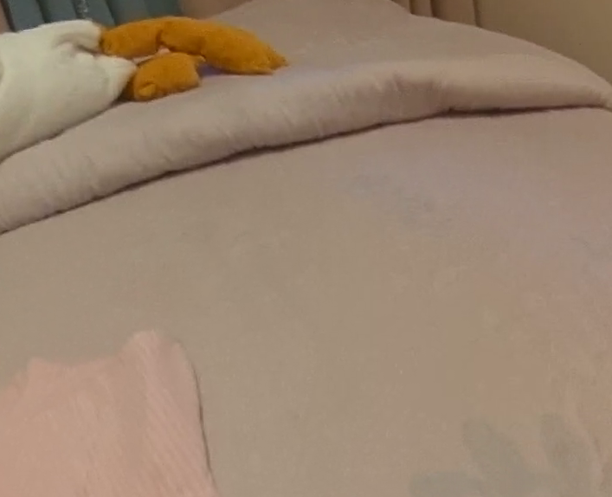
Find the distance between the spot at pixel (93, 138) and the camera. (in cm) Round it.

approximately 60 cm

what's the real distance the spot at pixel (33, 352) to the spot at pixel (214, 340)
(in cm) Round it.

approximately 15 cm

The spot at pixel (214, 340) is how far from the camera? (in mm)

approximately 360 mm

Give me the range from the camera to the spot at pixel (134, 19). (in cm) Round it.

approximately 120 cm

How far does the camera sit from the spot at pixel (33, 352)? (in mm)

approximately 371 mm

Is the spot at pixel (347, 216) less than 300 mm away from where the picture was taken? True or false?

false

